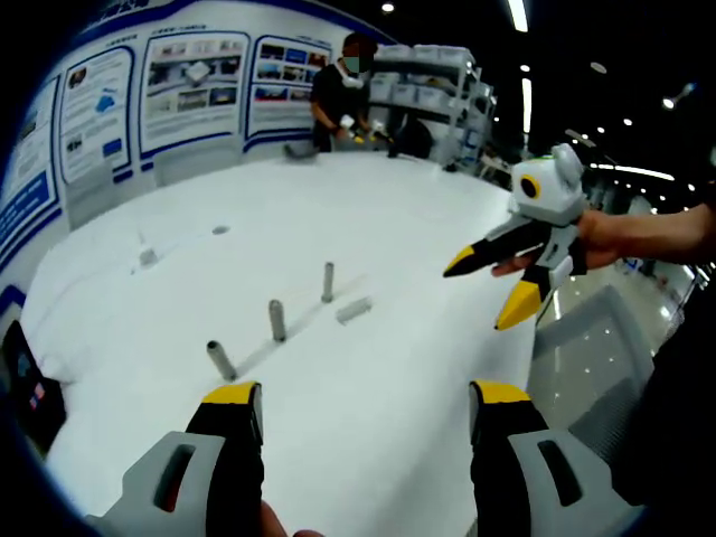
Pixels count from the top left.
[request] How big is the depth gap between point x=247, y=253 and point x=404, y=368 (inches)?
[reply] 5.1 inches
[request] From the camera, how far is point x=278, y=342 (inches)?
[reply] 10.0 inches
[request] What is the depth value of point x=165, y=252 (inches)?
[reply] 13.5 inches
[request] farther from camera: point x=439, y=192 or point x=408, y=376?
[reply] point x=439, y=192
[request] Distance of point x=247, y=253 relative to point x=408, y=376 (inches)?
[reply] 12.7 inches
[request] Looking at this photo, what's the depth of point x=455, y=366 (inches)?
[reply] 10.1 inches
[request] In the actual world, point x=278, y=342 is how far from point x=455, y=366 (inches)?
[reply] 8.4 inches
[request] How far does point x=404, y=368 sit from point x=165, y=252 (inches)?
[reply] 18.3 inches
